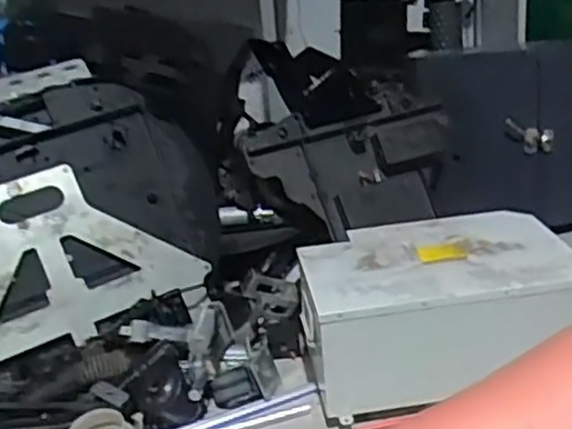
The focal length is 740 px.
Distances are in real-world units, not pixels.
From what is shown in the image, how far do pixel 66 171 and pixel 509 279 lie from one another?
2.456ft

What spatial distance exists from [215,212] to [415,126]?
0.458 metres

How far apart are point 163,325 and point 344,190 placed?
448 mm

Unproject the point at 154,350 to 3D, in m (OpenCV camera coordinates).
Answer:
(-0.217, 0.224, 1.220)

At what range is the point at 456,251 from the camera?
3.970ft

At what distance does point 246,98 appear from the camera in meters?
1.873

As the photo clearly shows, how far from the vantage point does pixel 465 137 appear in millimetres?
1616

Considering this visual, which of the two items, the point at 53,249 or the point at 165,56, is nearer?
the point at 53,249

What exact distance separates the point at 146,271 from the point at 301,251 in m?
0.278

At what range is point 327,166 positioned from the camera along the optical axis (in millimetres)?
1465

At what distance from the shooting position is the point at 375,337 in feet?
3.578

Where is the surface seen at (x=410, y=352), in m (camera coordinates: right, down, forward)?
(0.187, 0.209, 1.111)

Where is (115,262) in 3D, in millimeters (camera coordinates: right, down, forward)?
(-294, 84, 1286)

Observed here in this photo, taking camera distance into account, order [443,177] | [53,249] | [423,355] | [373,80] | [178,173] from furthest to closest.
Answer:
[373,80] → [443,177] → [178,173] → [53,249] → [423,355]

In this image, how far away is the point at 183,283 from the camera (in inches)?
52.07

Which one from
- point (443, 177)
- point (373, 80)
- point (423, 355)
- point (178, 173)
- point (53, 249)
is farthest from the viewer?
point (373, 80)

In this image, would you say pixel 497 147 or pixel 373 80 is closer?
pixel 497 147

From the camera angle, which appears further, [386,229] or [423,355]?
[386,229]

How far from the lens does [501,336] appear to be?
111.7cm

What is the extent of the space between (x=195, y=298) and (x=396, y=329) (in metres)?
0.396

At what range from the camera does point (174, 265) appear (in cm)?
132.8

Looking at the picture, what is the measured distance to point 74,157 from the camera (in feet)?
4.221

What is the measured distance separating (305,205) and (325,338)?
1.387 ft
